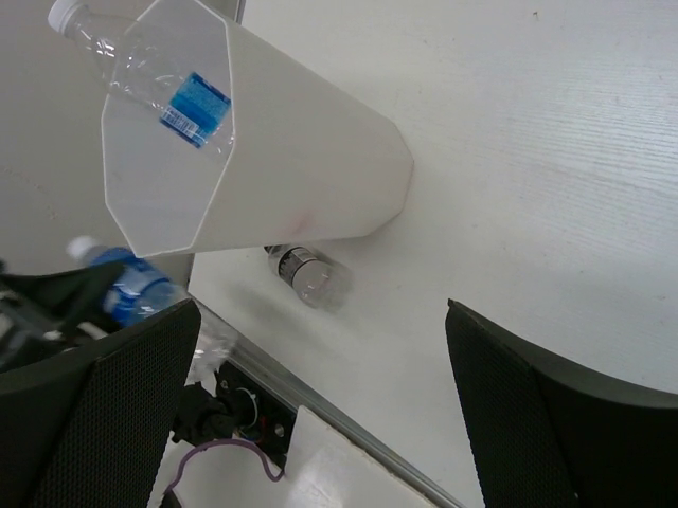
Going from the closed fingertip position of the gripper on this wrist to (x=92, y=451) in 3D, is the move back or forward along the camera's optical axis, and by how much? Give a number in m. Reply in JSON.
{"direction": "back", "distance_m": 0.063}

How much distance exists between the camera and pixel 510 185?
0.44 metres

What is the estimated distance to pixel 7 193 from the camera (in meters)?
0.62

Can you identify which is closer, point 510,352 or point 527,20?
point 510,352

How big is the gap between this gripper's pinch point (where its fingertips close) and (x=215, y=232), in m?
0.19

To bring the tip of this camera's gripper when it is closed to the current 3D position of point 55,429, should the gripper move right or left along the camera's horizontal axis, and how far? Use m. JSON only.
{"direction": "left", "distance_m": 0.045}

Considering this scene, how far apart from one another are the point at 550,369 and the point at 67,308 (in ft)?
1.41

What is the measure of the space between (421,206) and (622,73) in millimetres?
231

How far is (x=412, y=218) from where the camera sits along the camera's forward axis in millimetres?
513

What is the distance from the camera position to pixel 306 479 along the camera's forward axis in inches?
24.62

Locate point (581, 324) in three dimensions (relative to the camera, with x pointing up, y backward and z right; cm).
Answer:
(-6.2, -39.7, 23.3)

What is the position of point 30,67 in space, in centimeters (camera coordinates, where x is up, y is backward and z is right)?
(28.1, -59.6, -44.9)

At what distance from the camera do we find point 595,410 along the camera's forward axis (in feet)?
0.20

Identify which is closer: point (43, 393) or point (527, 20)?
point (43, 393)

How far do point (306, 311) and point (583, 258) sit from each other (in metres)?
0.38

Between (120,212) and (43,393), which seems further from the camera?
(120,212)

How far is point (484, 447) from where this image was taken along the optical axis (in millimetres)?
110

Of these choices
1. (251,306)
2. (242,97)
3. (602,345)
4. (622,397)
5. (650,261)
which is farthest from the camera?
(251,306)

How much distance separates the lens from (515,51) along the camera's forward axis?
0.43m

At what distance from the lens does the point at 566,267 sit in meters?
0.41

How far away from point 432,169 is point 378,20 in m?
0.22

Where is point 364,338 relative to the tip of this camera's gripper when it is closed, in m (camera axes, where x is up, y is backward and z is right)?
(-0.089, -0.413, 0.041)

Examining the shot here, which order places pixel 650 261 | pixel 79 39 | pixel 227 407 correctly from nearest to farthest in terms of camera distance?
pixel 79 39 < pixel 650 261 < pixel 227 407

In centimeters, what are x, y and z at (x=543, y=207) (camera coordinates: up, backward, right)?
(5.3, -41.6, 20.7)

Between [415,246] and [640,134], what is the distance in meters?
0.25

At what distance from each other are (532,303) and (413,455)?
243 millimetres

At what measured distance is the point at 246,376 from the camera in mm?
711
